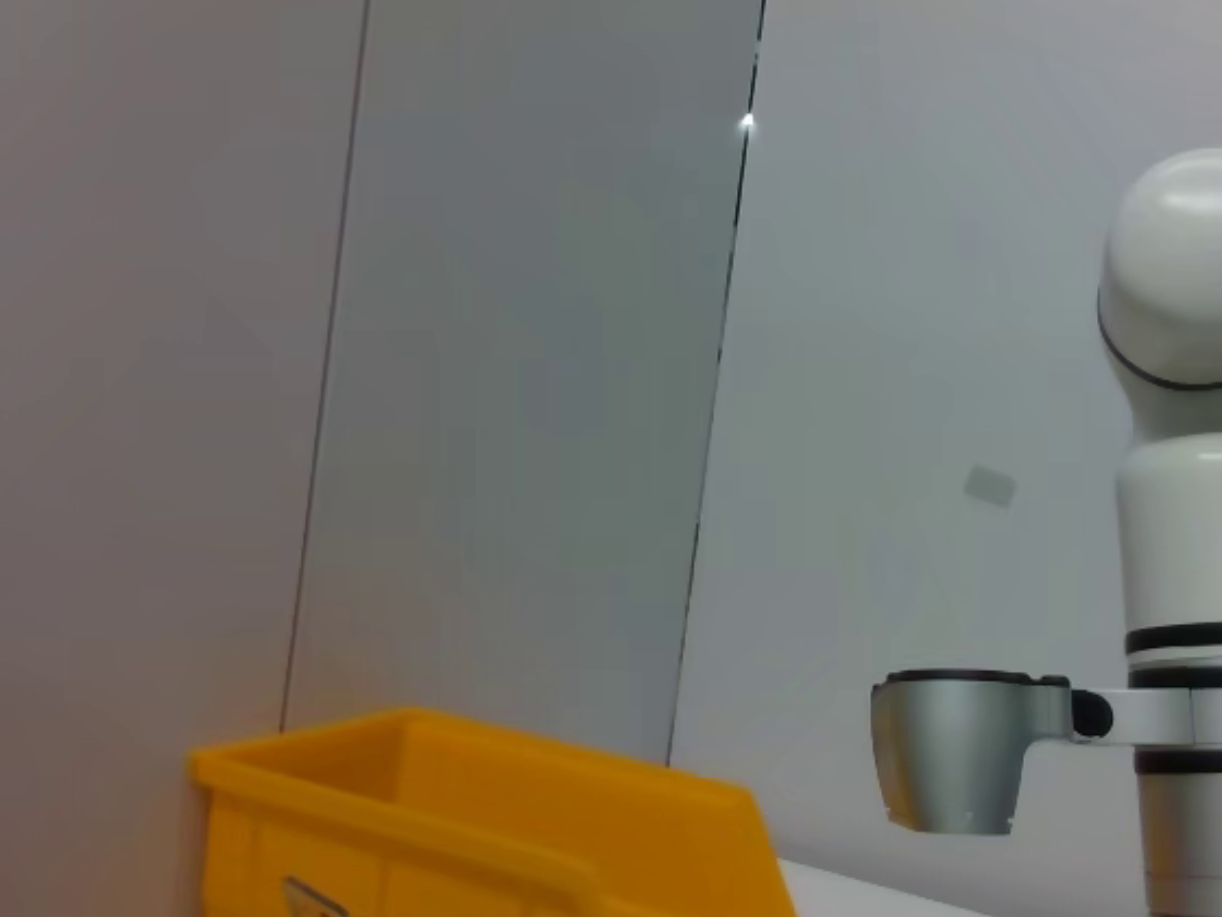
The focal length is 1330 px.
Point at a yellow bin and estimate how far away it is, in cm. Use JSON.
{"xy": [505, 859], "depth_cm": 46.4}
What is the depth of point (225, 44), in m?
0.497
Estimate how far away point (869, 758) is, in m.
0.895
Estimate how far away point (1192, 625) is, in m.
0.471
